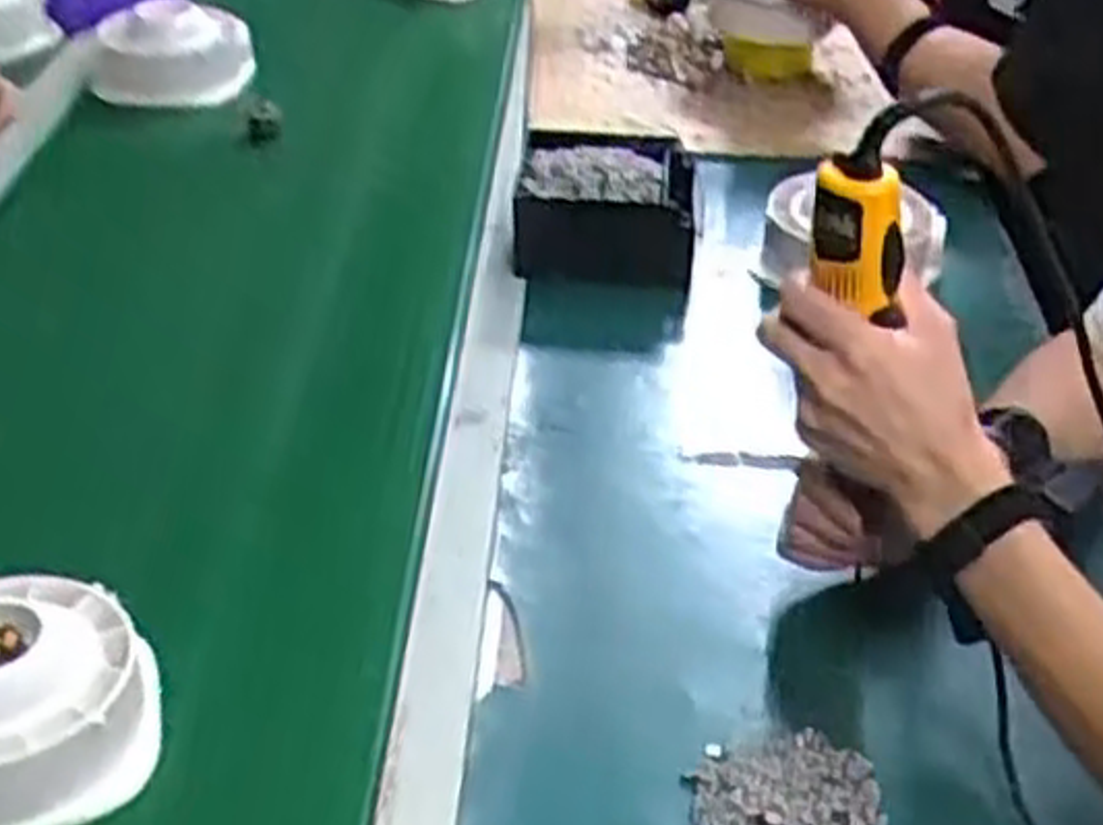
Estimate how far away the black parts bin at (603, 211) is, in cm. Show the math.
Edge pixels: (512, 211), (693, 211)
Physical size ≈ 14.3 cm
Size in pixels = 693 − 512 = 181 px
Focal length ≈ 1450 px
Distance = focal length × physical size / size in pixels = 1450 × 14.3 / 181 = 114.6 cm
